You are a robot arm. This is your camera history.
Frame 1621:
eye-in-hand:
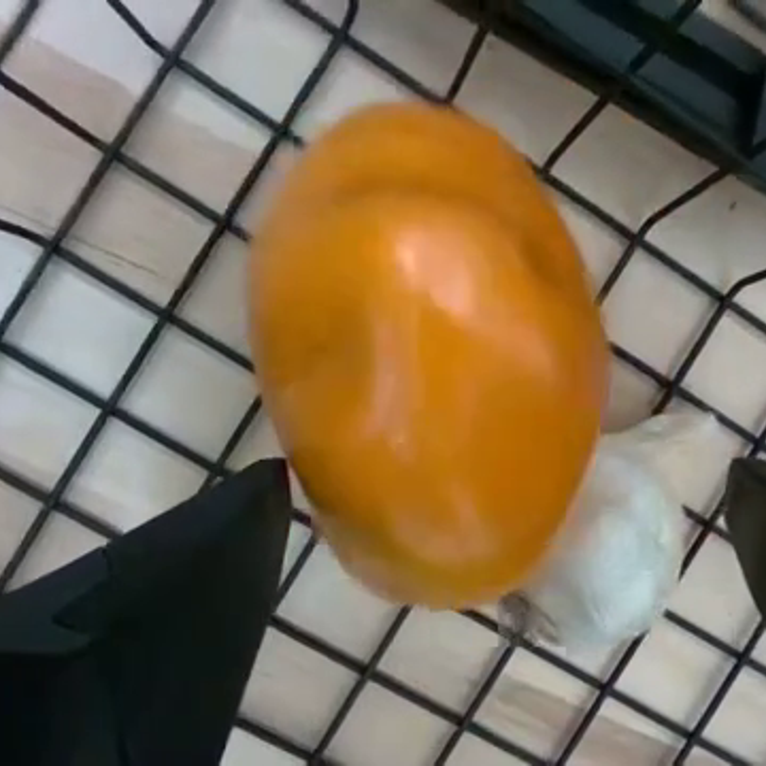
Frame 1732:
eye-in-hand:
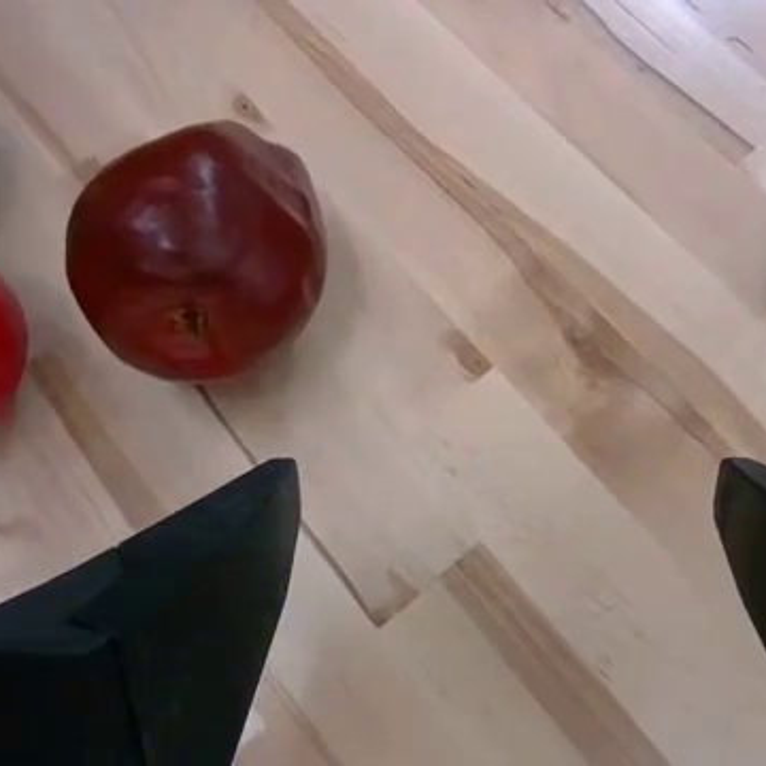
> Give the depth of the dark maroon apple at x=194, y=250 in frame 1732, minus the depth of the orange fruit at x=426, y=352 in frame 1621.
94 mm
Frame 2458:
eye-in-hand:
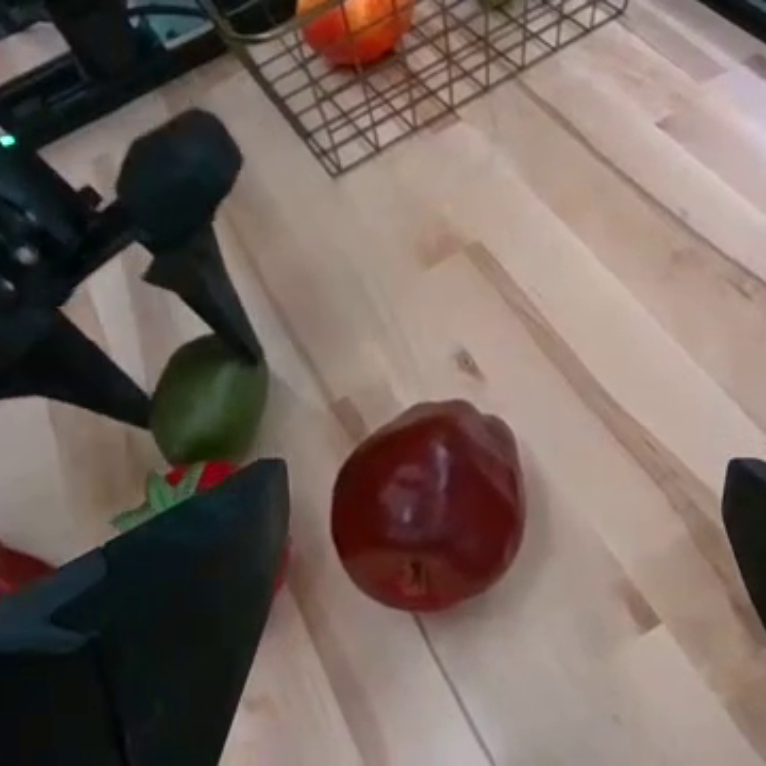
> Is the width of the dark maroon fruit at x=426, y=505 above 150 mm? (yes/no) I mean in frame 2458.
no
